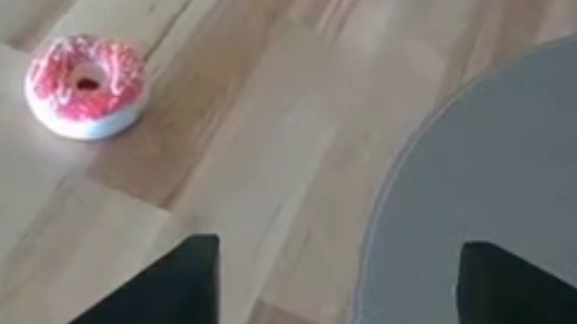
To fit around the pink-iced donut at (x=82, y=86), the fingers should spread 4.9 centimetres.
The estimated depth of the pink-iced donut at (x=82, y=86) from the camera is 33.1 centimetres.
